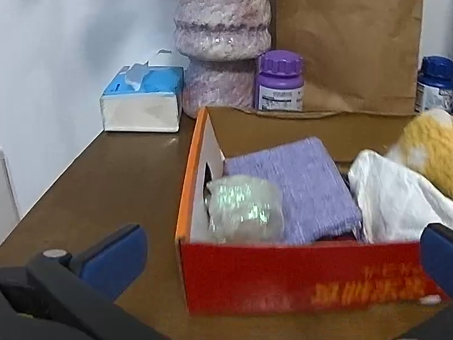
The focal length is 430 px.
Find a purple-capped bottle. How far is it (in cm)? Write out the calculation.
Position in the image: (280, 81)
Edges: (256, 80), (304, 80)
Apparent span = 304 − 256 = 48 px
Real span ≈ 6.3 cm
Distance = focal length × real span ÷ apparent span = 430 × 6.3 ÷ 48 = 56.4 cm
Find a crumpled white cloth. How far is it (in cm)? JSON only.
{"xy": [397, 192], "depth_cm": 32.7}
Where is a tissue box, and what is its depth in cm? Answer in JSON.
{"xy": [141, 101], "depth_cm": 53.1}
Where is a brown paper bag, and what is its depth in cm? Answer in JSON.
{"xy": [348, 26], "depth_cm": 56.5}
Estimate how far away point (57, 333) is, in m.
0.06
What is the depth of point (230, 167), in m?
0.41
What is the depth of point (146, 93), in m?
0.53
